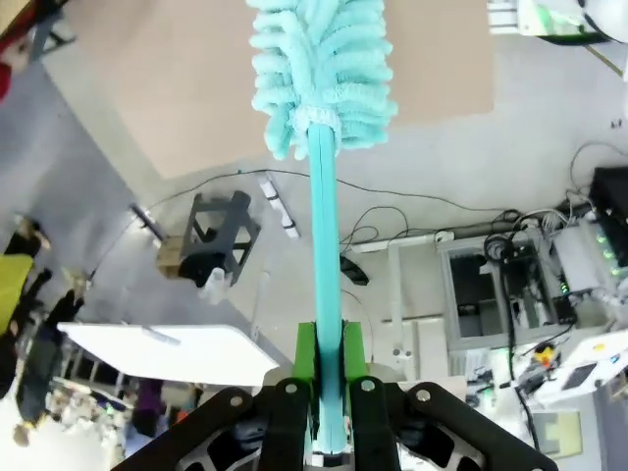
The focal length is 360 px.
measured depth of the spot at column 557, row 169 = 1.47m
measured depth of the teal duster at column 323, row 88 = 0.13m
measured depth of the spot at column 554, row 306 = 1.38m
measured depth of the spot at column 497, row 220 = 1.79m
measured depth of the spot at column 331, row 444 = 0.13m
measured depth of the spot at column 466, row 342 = 1.45m
